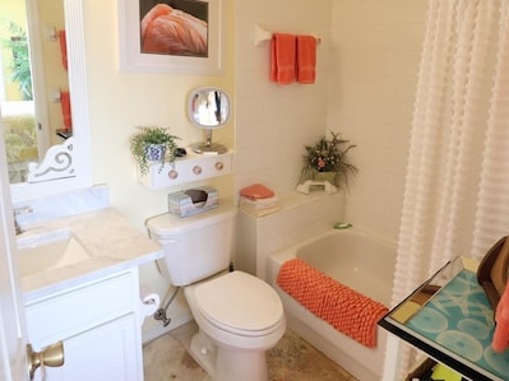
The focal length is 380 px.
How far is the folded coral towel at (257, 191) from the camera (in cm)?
229.2
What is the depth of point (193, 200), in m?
1.98
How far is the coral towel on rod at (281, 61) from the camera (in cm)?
225.0
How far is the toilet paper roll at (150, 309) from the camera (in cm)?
147.7
